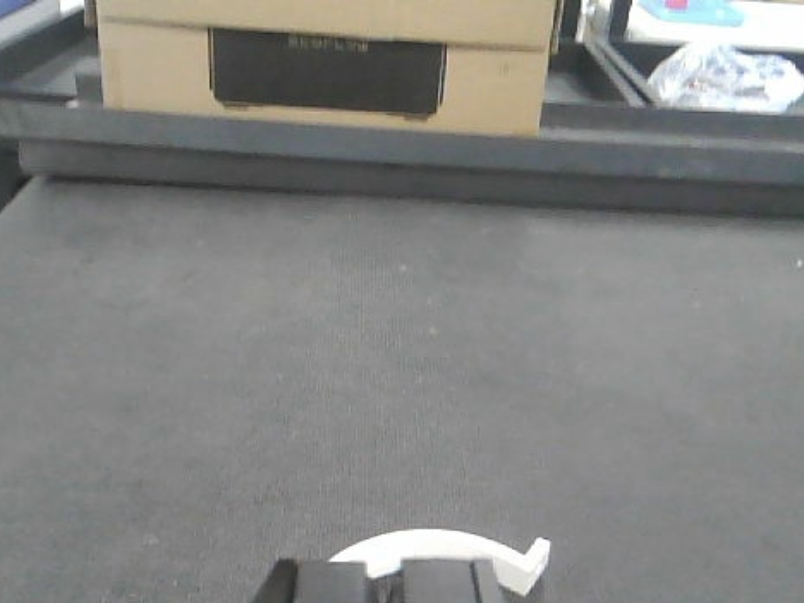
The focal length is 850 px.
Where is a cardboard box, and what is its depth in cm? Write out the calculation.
Location: (395, 64)
Opposite edges: (102, 67), (545, 67)
Size in pixels = 545 - 102 = 443 px
Physical size: about 46.1 cm
Depth = focal length * physical size / size in pixels = 850 * 46.1 / 443 = 88.5 cm
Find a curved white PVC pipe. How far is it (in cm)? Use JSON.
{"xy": [517, 571], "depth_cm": 46.2}
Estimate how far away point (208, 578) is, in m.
0.47
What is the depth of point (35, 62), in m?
1.58
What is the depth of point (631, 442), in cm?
59.3
